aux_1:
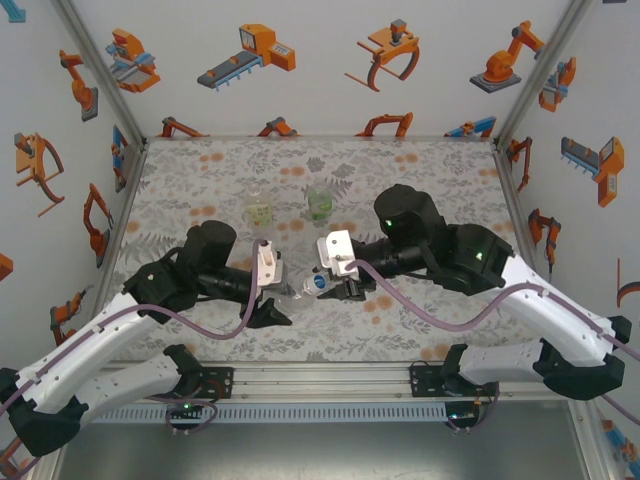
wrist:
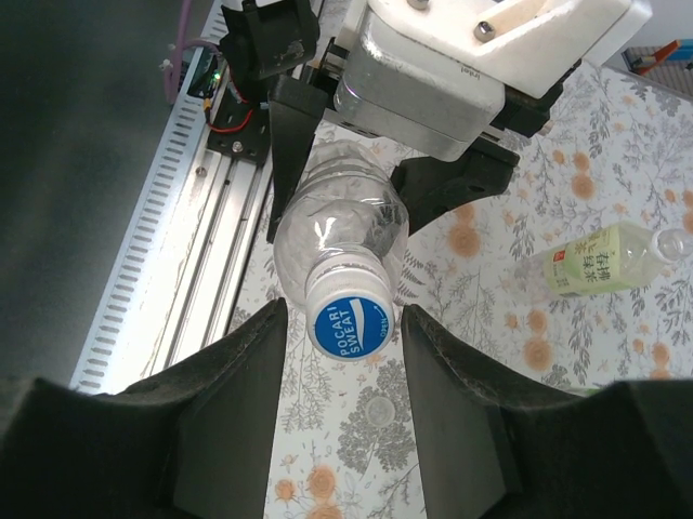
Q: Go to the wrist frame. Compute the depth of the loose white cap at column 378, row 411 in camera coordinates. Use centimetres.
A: approx. 48.0 centimeters
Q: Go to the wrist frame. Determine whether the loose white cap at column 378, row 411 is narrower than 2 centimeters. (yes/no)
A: no
